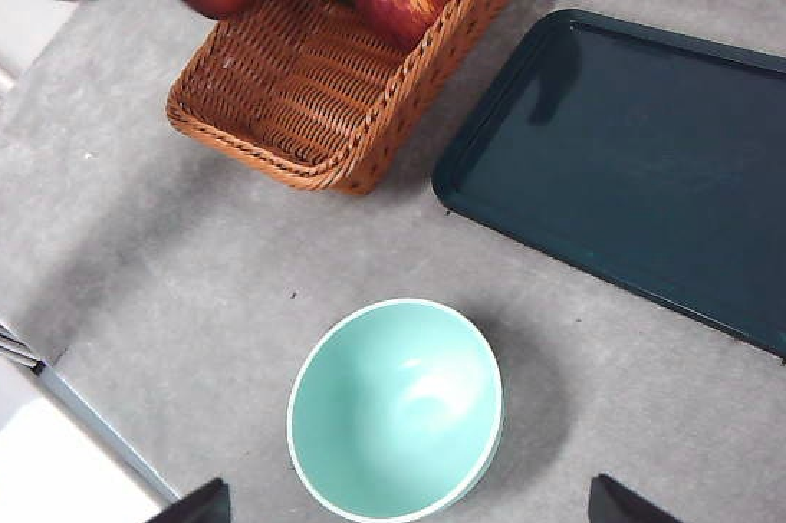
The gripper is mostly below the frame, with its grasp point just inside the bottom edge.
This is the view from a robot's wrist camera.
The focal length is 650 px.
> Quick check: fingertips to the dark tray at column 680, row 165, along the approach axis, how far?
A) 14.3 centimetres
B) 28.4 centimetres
B
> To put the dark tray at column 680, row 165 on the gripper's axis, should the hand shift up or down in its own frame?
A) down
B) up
B
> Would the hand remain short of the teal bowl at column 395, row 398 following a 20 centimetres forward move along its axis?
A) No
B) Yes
B
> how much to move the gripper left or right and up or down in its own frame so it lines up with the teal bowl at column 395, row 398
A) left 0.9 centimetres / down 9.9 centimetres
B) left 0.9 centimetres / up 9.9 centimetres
A
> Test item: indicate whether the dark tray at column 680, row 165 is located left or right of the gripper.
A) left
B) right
B
